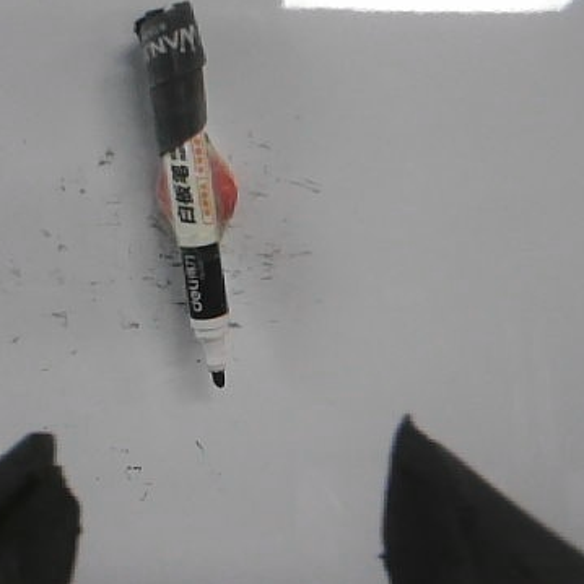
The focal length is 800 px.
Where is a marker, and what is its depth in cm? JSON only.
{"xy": [166, 31], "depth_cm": 25.4}
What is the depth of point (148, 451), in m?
0.340
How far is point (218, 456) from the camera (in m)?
0.342
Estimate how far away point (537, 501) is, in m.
0.352
